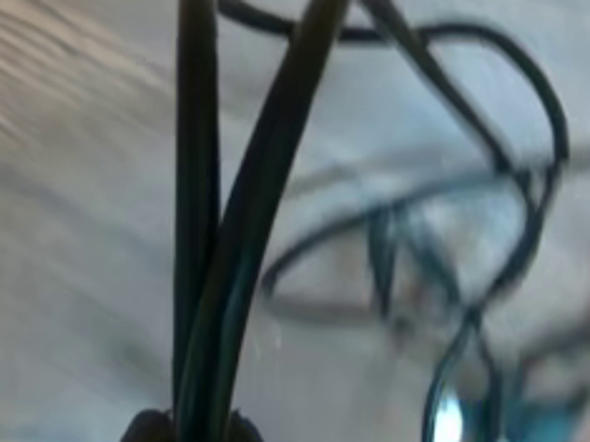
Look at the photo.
- For this image, determine the depth of the spot at (121, 189).
- 348 millimeters
- What's the camera's distance to the spot at (375, 430)?
- 358 millimeters
- What's the camera's distance to the spot at (272, 64)?
- 346 millimeters
- What is the distance between the camera and the spot at (405, 342)?
- 356 millimeters
- So how far away from us is the spot at (508, 204) in this picture?
- 354 millimeters
- depth of the spot at (440, 179)
- 352 millimeters
- How far is the spot at (71, 254) located from the spot at (272, 64)?
- 120 millimeters
